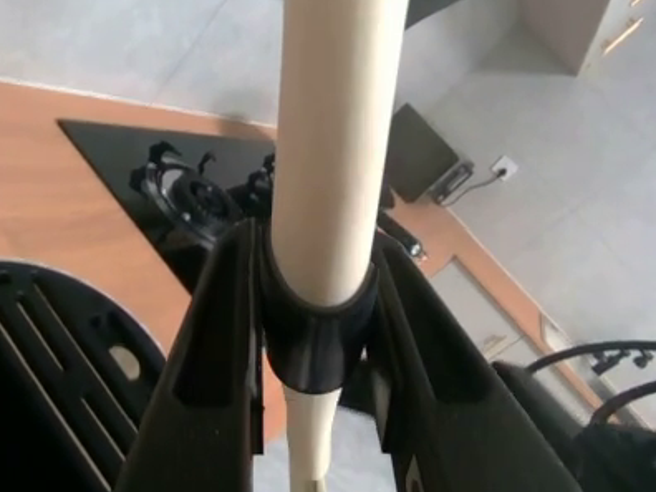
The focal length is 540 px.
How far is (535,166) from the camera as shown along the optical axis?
1753 millimetres

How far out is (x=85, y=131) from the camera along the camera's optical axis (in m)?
0.707

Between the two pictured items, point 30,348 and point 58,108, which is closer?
point 30,348

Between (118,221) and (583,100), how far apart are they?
151.3 centimetres

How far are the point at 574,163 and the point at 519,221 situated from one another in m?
0.231

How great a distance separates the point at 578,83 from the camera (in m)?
1.695

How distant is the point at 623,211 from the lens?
169.1 centimetres

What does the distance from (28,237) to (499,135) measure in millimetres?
1551

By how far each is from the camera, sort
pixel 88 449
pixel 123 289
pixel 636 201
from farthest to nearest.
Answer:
pixel 636 201 → pixel 123 289 → pixel 88 449

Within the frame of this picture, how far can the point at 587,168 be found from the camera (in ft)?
5.603

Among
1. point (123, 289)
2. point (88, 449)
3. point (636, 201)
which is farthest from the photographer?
point (636, 201)

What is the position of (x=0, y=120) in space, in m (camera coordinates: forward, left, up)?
(0.613, 0.394, 0.153)

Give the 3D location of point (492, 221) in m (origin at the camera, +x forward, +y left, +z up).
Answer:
(1.829, -0.536, 0.080)

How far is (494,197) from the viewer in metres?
1.820

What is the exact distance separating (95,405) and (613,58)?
71.67 inches

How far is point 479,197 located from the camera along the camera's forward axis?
1.837 meters

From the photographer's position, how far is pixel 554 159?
5.693ft

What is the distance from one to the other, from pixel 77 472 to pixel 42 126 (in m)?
0.604

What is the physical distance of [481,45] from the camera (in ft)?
5.512

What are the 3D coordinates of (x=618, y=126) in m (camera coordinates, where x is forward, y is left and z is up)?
(1.674, -0.848, 0.348)

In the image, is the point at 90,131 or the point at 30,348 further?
the point at 90,131

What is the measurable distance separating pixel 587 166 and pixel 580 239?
222mm
